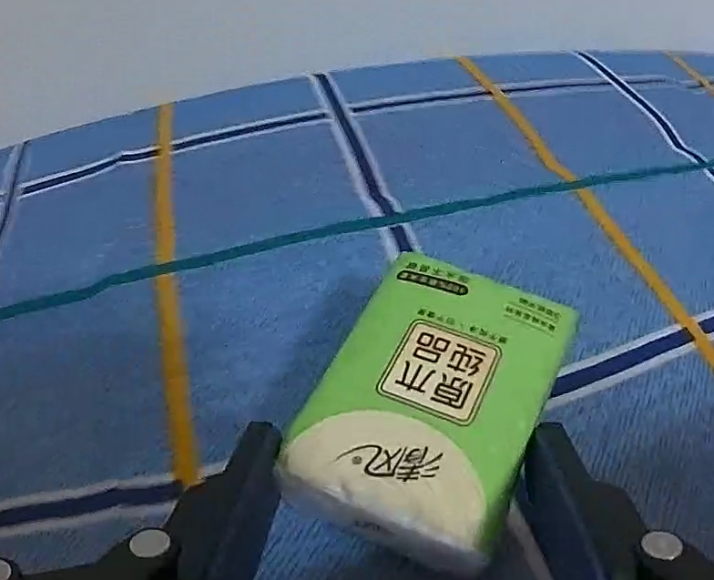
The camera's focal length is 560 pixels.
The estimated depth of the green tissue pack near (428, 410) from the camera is 11.4 centimetres.
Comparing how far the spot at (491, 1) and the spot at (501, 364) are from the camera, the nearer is the spot at (501, 364).
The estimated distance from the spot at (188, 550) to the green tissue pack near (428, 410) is 5.7 centimetres.
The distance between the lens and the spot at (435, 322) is 12.7 centimetres.
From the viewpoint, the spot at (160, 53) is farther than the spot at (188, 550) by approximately 20.0 centimetres.
